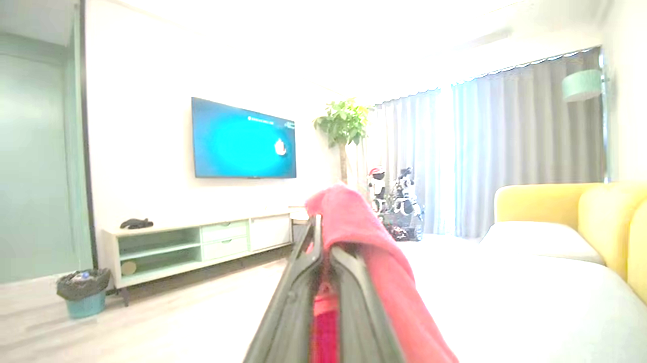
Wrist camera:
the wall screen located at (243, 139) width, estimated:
0.7 m
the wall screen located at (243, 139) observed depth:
2.5 m
